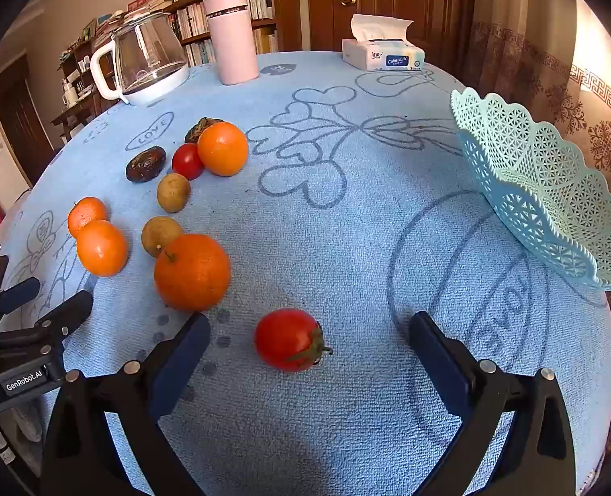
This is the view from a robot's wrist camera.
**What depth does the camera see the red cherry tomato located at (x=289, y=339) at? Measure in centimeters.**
8.5 centimeters

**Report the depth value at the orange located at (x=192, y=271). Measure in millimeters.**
97 millimeters

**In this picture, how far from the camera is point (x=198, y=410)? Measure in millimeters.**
83 millimeters

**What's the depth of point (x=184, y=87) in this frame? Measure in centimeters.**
33.1 centimeters

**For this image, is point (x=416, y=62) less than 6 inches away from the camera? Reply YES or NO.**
NO

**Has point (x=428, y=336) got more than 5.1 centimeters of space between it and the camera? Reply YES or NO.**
YES

